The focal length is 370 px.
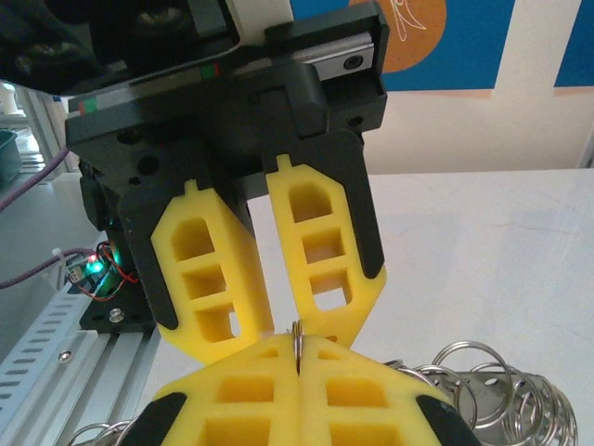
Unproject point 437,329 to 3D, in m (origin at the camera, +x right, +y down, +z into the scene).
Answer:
(0.130, 0.097, 0.332)

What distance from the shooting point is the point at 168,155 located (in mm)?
101

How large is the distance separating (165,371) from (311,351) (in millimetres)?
261

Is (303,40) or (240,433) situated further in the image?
(303,40)

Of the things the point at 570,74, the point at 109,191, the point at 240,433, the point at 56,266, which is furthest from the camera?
the point at 570,74

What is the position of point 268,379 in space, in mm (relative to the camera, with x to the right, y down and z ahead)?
(-5, 31, 71)

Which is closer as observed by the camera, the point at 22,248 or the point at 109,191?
the point at 109,191

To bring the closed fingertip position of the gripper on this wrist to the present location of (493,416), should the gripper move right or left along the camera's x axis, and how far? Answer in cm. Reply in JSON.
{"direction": "right", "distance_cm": 11.5}

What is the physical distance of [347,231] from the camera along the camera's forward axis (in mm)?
98

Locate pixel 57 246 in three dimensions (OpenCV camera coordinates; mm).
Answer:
(-303, 30, 459)

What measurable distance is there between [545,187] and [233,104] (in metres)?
0.645

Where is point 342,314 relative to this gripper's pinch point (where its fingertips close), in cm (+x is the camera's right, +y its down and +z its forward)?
(1.1, -0.9, 0.5)

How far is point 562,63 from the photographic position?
0.620m

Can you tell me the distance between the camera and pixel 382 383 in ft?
0.225

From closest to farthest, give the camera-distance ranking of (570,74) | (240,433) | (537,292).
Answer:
(240,433) → (537,292) → (570,74)

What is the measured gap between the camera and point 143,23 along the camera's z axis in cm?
7.3

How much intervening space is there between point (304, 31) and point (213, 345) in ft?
0.291

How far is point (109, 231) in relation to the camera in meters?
0.369

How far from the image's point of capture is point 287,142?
9.7 cm

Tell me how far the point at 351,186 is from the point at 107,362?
303 mm

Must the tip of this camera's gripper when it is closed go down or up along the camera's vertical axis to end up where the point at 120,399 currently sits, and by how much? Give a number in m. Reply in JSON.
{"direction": "down", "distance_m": 0.102}

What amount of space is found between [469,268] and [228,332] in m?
0.370

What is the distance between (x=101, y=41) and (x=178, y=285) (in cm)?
5.9

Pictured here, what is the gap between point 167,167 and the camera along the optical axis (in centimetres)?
10.0

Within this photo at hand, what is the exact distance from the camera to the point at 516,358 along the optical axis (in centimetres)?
30.3

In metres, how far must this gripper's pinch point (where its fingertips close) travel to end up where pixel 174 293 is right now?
0.037

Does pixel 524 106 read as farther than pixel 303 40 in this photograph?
Yes
